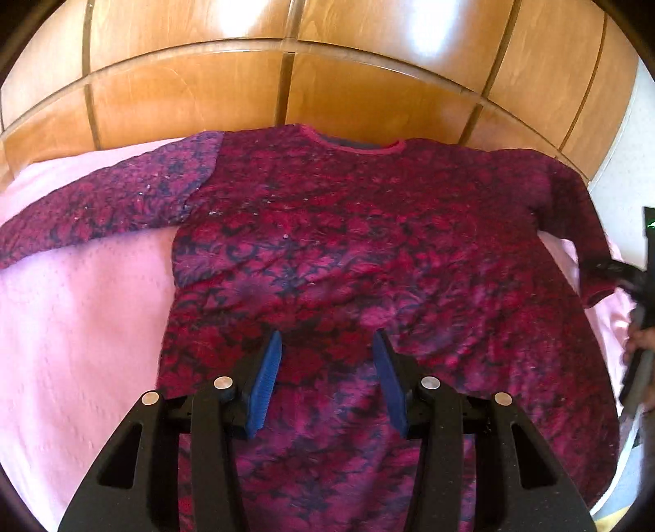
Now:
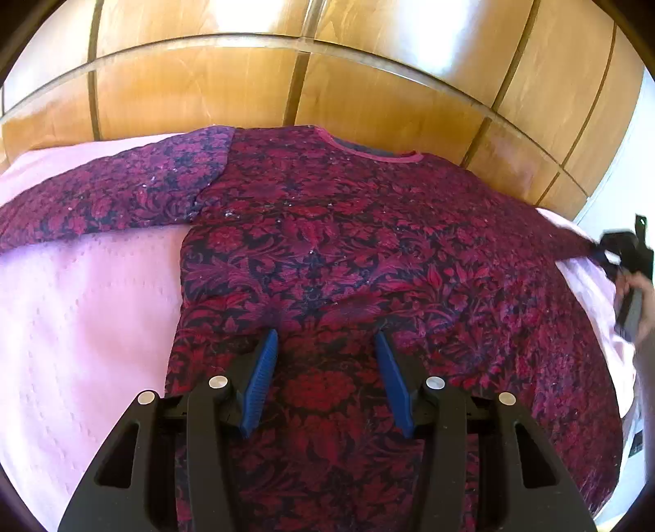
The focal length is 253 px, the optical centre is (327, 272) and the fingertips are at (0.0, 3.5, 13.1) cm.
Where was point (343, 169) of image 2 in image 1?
[324, 165]
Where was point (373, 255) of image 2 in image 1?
[344, 240]
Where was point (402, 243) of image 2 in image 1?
[373, 230]
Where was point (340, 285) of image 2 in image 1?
[314, 266]
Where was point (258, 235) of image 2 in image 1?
[236, 226]
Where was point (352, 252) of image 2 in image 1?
[324, 238]
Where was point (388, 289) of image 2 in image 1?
[359, 271]
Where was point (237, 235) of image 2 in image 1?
[217, 228]
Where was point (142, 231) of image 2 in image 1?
[141, 233]
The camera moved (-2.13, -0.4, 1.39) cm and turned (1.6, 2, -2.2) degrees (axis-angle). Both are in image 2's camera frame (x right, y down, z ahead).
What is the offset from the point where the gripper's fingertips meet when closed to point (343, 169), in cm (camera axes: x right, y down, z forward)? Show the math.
Same point in image 1: (324, 165)
Lens distortion: small
Corrected for the turn = (324, 165) rotated by (-1.6, -2, 2.2) degrees = (319, 173)
Disparity in x = 319 - 343 = -24 px
Pixels from centre = 319 - 327 = -8 px
Depth = (focal length * move right - pixels from centre * move ahead) / disparity = (253 * (-2.13) - (-8) * 1.39) / (-24) = (-538.89 - (-11.12)) / (-24) = -527.77 / (-24) = 22.0 cm
Right of the camera ~ 1.5 cm
Down from the camera ~ -9.5 cm
Offset = (right, down, depth) - fingertips = (1.5, -9.5, 22.0) - (0.0, 3.5, 13.1) = (1.5, -13.0, 8.9) cm
If I closed now, would that point be between the fingertips? no
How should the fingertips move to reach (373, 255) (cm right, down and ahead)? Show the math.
Same point in image 1: (344, 240)
Lens distortion: small
Corrected for the turn = (344, 240) rotated by (-1.6, -2, 2.2) degrees = (336, 248)
Disparity in x = 336 - 373 = -37 px
Pixels from centre = 336 - 327 = 9 px
Depth = (focal length * move right - pixels from centre * move ahead) / disparity = (253 * (-2.13) - 9 * 1.39) / (-37) = (-538.89 - 12.51) / (-37) = -551.4 / (-37) = 14.9 cm
Right of the camera = (x - centre x) * depth / focal length = (373 - 327) * 14.9 / 253 = 2.7 cm
Down from the camera = (y - centre y) * depth / focal length = (255 - 272) * 14.9 / 253 = -1.0 cm
Offset = (right, down, depth) - fingertips = (2.7, -1.0, 14.9) - (0.0, 3.5, 13.1) = (2.7, -4.5, 1.8) cm
If I closed now, would that point be between the fingertips? no
